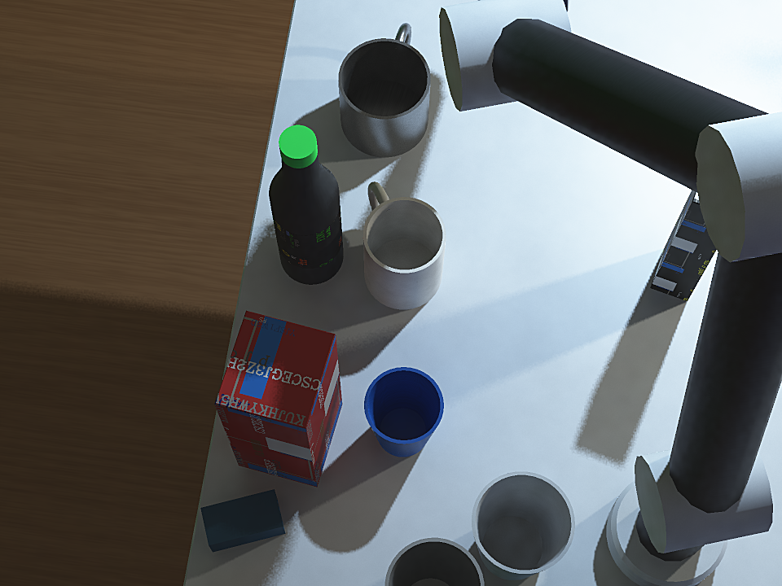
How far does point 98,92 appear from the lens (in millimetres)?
2396

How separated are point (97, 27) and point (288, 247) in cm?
135.1

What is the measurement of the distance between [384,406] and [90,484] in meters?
1.037

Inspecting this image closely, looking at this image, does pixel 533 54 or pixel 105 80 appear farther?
pixel 105 80

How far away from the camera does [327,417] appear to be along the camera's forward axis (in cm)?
117.1

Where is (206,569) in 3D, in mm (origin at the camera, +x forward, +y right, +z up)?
(1207, -160, -240)

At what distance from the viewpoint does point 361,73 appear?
1.353 metres

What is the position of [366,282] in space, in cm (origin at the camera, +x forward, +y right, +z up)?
(129.3, -2.2, 1.0)

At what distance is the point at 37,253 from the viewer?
2286 millimetres

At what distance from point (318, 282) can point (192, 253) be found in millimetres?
1022

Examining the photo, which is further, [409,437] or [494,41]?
[409,437]

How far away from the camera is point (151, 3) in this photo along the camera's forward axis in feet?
8.076

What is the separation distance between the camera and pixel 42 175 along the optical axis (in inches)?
92.05

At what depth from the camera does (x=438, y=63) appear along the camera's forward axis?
1.392 meters

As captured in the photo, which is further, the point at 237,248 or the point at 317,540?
the point at 237,248

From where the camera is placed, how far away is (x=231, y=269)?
2.277 metres

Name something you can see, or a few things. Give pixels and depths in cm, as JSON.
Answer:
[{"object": "cup", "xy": [522, 525], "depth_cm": 121.9}]

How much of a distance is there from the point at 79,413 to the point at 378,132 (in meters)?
1.059
